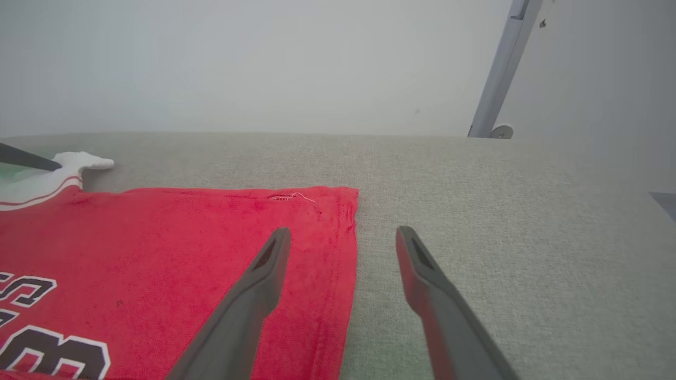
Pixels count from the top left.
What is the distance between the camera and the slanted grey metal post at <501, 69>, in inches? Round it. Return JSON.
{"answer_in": 18}

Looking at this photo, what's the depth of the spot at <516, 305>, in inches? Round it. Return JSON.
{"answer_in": 7}

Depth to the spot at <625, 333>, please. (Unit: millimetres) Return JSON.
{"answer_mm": 161}

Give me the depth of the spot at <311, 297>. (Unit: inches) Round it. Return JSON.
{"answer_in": 7}

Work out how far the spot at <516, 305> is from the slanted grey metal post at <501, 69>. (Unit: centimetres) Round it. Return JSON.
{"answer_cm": 45}

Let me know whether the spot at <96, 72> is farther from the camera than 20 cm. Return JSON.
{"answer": true}

